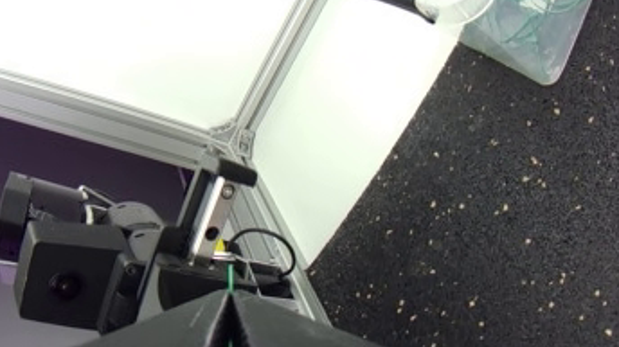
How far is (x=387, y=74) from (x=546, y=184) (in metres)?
0.281

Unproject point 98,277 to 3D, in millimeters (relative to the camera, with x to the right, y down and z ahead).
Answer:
(-97, 49, 168)

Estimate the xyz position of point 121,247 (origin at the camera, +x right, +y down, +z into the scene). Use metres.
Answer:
(-0.088, 0.035, 0.177)

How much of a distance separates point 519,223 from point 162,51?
2.095 ft

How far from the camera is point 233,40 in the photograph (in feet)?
2.410

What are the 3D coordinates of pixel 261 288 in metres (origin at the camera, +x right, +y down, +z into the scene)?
(-0.057, 0.144, 0.495)

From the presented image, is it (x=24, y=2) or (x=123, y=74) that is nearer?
(x=24, y=2)

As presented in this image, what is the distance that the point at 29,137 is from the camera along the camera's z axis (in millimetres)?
1353

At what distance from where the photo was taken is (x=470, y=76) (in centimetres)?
41.1

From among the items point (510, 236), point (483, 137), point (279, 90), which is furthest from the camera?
point (279, 90)

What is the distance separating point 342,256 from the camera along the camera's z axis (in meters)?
0.499

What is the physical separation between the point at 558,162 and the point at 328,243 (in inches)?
12.24

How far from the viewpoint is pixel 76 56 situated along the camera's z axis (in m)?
0.628

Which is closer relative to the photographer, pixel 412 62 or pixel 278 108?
pixel 412 62

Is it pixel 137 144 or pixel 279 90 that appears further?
pixel 279 90

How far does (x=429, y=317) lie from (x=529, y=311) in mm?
109

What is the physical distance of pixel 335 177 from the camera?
0.572 metres

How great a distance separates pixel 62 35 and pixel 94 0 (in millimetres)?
86

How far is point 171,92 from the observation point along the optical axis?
743 mm

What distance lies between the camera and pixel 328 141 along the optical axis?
61.1 cm

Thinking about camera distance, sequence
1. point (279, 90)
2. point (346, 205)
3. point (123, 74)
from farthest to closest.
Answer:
point (279, 90) → point (123, 74) → point (346, 205)

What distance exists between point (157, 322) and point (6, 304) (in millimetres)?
1314

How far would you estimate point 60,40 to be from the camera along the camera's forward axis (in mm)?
600
